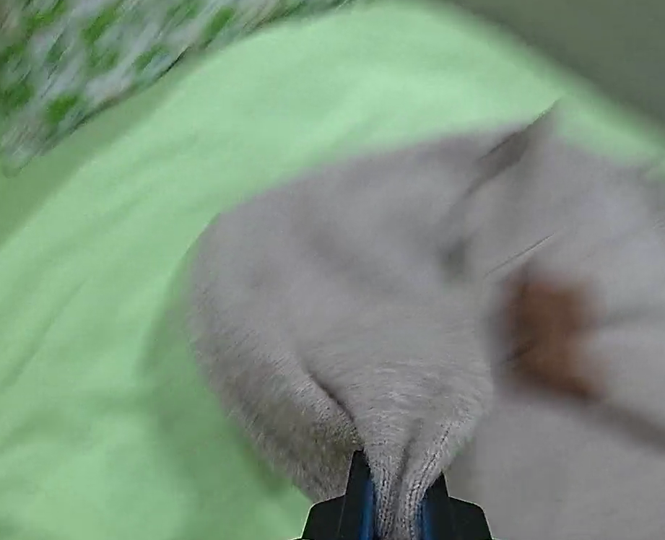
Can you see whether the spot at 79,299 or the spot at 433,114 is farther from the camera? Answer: The spot at 433,114
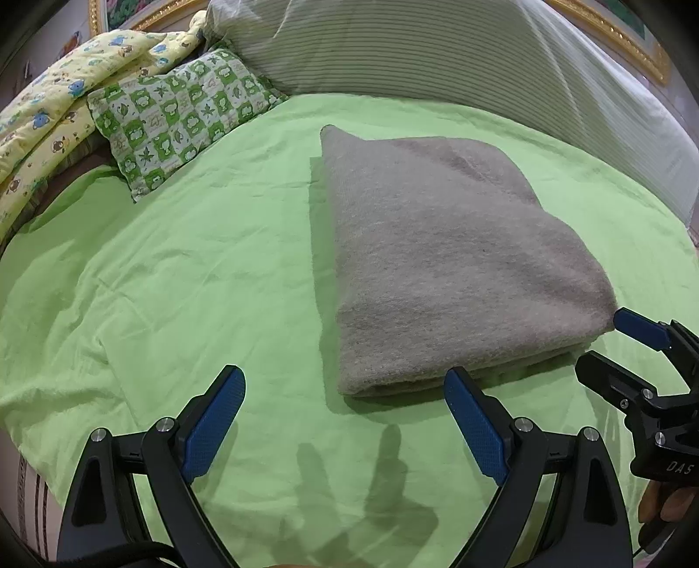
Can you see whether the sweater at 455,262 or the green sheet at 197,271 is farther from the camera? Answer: The green sheet
